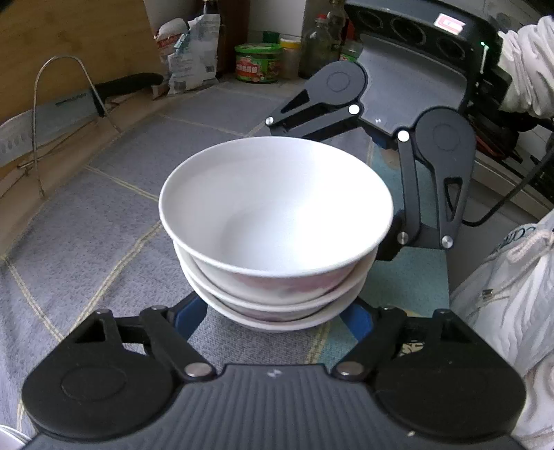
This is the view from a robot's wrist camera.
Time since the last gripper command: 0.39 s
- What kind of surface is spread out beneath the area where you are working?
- A blue-grey cloth with yellowish lines
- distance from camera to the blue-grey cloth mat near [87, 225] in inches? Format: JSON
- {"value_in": 7.8}
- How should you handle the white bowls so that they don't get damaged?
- Grip them firmly but gently and set them down slowly, keeping the stack level so they don't knock together or slip.
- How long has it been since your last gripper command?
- 0.39 s
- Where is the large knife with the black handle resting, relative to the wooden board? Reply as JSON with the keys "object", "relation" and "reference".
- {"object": "large knife", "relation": "next to", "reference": "wooden board"}
